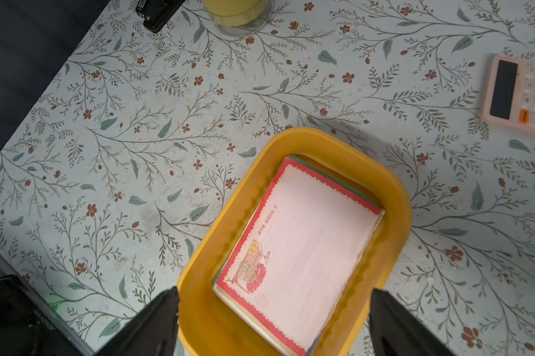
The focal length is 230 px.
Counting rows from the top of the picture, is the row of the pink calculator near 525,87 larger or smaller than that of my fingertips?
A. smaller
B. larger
A
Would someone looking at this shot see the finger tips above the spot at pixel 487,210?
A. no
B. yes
A
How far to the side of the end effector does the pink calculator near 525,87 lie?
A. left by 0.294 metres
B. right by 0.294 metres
B
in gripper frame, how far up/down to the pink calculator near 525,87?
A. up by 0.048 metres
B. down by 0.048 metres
A
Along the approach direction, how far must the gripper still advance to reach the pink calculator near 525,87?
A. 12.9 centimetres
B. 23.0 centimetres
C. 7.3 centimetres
B
